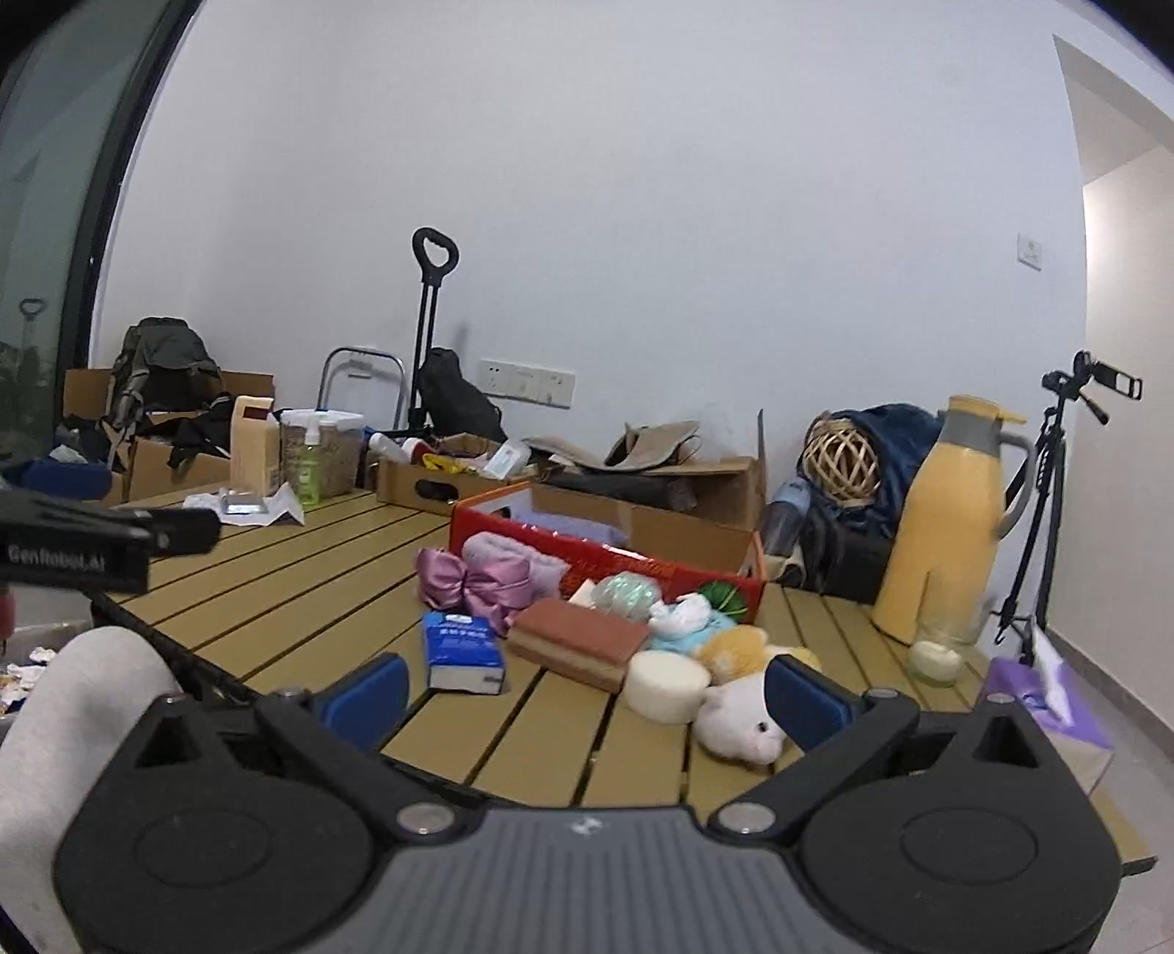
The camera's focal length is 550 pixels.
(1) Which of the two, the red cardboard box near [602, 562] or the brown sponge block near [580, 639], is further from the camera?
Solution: The red cardboard box
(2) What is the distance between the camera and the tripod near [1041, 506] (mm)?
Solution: 871 mm
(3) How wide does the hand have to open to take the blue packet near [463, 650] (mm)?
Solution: 54 mm
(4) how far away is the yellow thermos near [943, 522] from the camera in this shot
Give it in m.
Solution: 0.539 m
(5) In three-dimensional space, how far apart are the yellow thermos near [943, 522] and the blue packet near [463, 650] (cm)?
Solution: 53.7 cm
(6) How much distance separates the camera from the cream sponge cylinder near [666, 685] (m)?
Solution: 0.370 m
